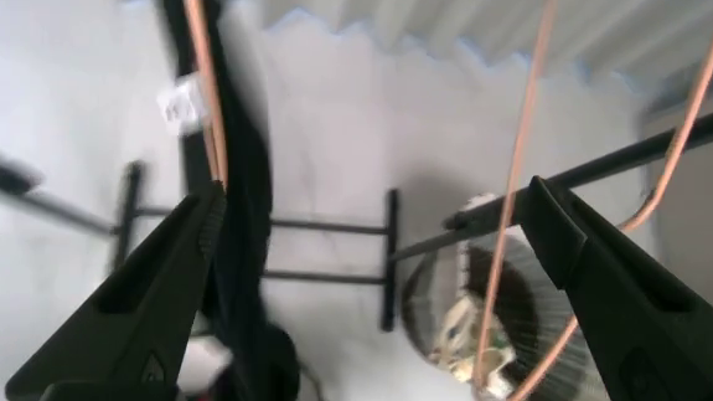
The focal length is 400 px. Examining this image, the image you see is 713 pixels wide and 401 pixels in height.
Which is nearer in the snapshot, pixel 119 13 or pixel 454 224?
pixel 454 224

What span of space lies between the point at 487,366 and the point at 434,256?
26.9cm

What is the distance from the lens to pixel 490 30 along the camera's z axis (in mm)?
1245

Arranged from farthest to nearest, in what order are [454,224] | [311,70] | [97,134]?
[311,70] → [97,134] → [454,224]

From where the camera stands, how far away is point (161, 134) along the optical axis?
42.21 inches

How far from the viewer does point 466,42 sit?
1336 millimetres

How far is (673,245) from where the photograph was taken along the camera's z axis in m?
1.317

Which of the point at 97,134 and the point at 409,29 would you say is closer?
the point at 97,134

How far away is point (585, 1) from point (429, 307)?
909mm

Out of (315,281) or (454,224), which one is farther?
(315,281)

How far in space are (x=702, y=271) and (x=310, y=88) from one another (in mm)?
1315

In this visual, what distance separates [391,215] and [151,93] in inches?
29.58

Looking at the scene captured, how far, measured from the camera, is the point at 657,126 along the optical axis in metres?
1.384

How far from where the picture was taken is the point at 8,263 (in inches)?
36.14

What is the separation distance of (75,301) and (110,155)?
37.3cm

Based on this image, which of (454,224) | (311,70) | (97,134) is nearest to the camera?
(454,224)

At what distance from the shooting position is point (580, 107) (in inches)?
55.21

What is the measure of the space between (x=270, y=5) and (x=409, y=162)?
608 mm

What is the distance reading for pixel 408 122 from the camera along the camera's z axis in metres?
1.251

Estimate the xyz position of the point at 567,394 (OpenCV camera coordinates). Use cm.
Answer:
(45.5, 41.8, 87.0)

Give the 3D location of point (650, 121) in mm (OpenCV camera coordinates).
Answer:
(1024, -277, 1411)

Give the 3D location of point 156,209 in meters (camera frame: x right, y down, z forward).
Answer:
(-0.520, 0.022, 1.024)

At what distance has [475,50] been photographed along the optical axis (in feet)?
4.397
